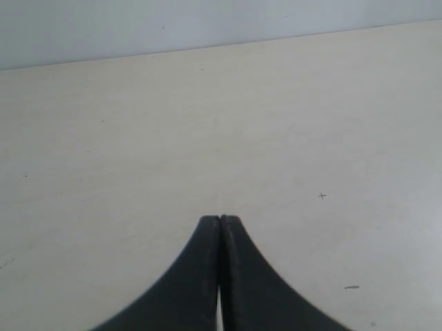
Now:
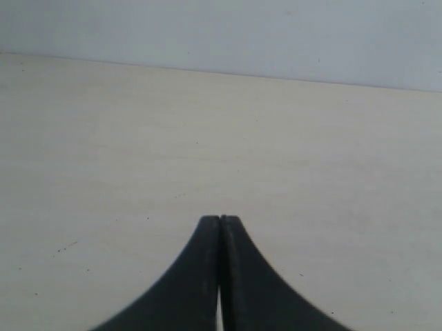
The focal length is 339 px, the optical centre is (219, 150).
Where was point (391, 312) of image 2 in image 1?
hidden
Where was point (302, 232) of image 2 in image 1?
[164, 256]
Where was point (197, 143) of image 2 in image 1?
[25, 175]
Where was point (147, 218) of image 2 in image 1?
out of view
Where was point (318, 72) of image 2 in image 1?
[166, 40]
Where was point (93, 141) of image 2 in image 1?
out of view
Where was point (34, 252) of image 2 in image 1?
out of view
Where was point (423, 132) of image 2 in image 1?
[277, 88]
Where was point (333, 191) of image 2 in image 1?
[194, 190]
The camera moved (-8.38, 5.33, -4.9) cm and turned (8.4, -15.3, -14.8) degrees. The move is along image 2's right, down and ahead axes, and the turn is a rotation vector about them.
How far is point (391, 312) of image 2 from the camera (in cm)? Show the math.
In image 1: hidden, so can't triangulate
Depth by eye ~ 29.2 cm
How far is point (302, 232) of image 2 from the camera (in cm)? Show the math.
In image 1: (164, 256)
Lens distortion: small
Without the rotation = (164, 256) rotated by (-8.4, 15.3, 14.8) degrees = (221, 304)
Shift in x = 221 - 302 = -81 px
Pixels from centre = 221 - 219 = 2 px
Depth = (focal length * move right - pixels from centre * move ahead) / shift = (339 * (-8.38) - 2 * (-4.9)) / (-81) = (-2840.82 - (-9.8)) / (-81) = -2831.02 / (-81) = 35.0 cm
